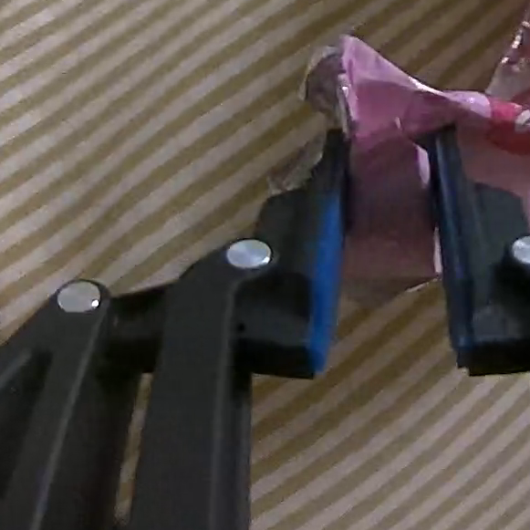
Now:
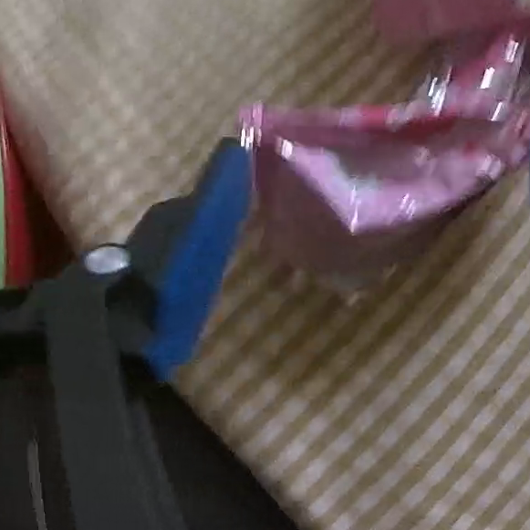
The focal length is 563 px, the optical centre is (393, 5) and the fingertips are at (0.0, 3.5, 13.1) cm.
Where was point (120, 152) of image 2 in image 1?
[7, 153]
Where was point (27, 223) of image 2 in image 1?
out of view
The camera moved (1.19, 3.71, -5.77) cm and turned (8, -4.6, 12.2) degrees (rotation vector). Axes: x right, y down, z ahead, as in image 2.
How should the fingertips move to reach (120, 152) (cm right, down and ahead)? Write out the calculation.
Same point in image 1: (7, 153)
Lens distortion: too large to triangulate
Depth by eye ≈ 20.2 cm
Right of the camera ≈ -11.0 cm
Down from the camera ≈ 5.9 cm
From the fingertips = (right, down, depth) − fingertips = (-11.0, 5.9, 20.2) − (0.0, 3.5, 13.1) = (-11.0, 2.4, 7.1) cm
Between the fingers? no
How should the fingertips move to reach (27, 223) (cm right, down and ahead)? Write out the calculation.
Same point in image 1: out of view, so can't triangulate
Depth by eye ≈ 17.6 cm
Right of the camera ≈ -14.5 cm
Down from the camera ≈ 8.6 cm
From the fingertips = (right, down, depth) − fingertips = (-14.5, 8.6, 17.6) − (0.0, 3.5, 13.1) = (-14.5, 5.1, 4.5) cm
Between the fingers? no
